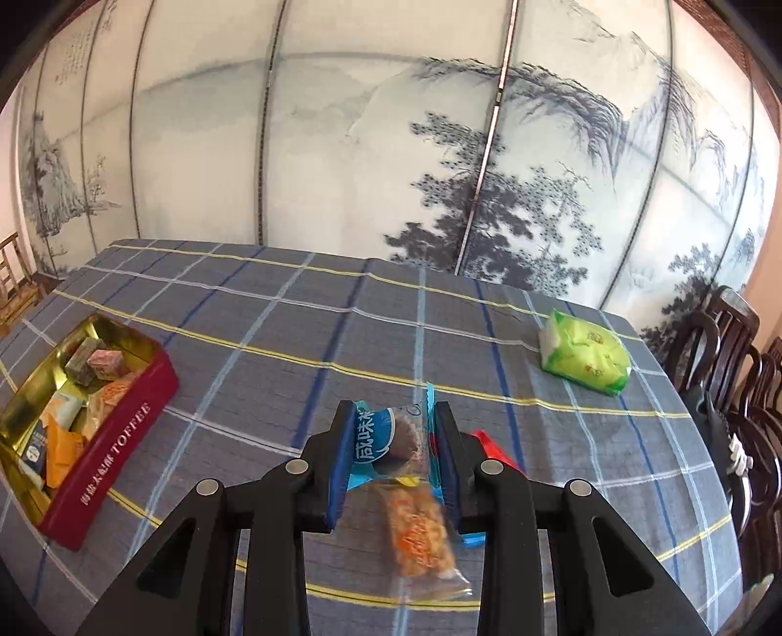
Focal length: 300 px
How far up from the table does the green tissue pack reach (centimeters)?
I'd say 6.0 cm.
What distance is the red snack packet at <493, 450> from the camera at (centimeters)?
Approximately 24.8 cm.
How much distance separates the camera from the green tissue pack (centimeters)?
The depth is 33.7 cm.
